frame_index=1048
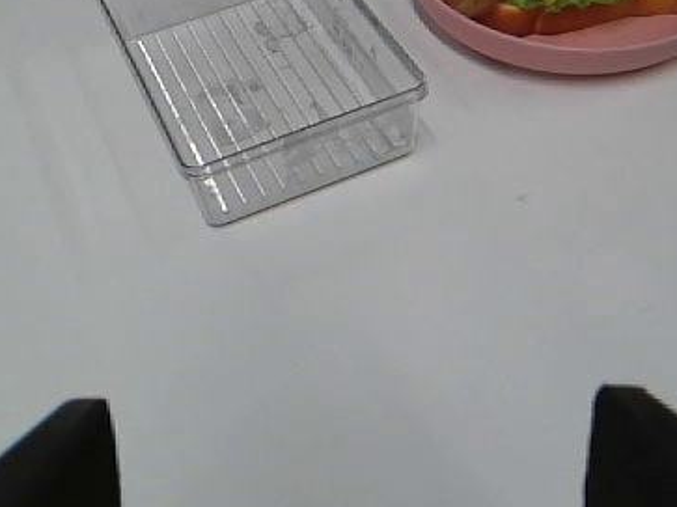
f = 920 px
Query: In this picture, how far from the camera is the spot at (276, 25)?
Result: 578 millimetres
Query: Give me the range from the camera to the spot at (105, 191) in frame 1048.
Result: 496 millimetres
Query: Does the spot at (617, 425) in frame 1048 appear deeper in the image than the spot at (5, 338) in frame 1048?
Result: No
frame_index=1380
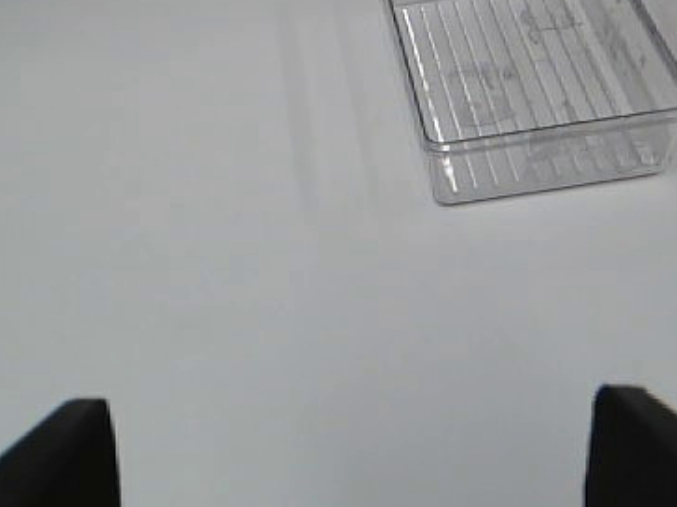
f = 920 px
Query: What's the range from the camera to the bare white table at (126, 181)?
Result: 503 millimetres
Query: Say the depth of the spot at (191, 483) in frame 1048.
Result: 388 millimetres
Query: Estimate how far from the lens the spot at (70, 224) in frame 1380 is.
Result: 486 millimetres
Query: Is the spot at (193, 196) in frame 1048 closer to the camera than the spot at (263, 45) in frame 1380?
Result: Yes
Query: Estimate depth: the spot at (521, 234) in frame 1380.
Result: 459 millimetres
